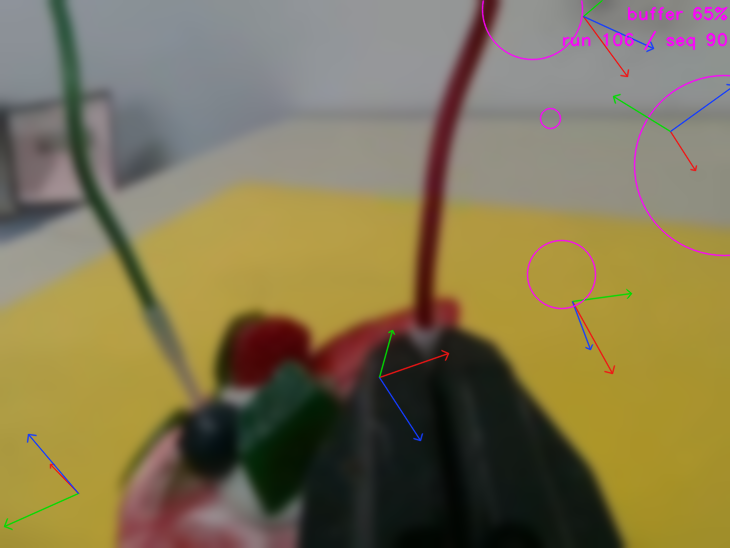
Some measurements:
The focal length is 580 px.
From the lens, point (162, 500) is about 5 in away.
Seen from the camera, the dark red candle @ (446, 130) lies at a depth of 3 in.
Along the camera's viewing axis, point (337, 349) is 5 in out.
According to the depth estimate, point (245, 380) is 5 in from the camera.
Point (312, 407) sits 4 in from the camera.
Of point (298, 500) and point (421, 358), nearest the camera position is point (421, 358).
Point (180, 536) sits 4 in from the camera.
